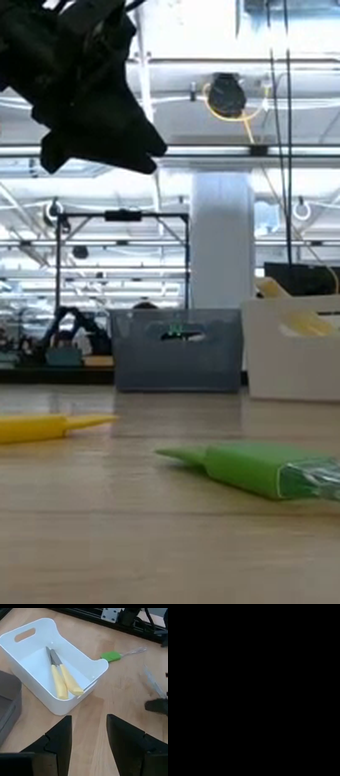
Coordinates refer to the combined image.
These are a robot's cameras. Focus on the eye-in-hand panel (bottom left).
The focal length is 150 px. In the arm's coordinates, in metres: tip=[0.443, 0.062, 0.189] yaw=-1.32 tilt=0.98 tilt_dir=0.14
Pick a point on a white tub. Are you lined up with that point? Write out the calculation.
White tub: pixel (42, 664)
Going straight down, the gripper lands at: (61, 766)
Error right in the image ≈ -0.060 m
Error up in the image ≈ 0.225 m
Image right, in the arm's axes = (cos(yaw), sin(yaw)) = (cos(-1.32), sin(-1.32)) = (0.248, -0.969)
Image up, in the arm's axes = (-sin(yaw), cos(yaw)) = (0.969, 0.248)
Move = error right × image right + error up × image up = -0.060 × (0.248, -0.969) + 0.225 × (0.969, 0.248) = (0.203, 0.114) m
Goal = tip + move = (0.443, 0.062) + (0.203, 0.114) = (0.646, 0.176) m
Length of the move = √(0.203² + 0.114²) = 0.233 m
Lined up (within 0.02 m)? 0.233 ≥ 0.02, so no
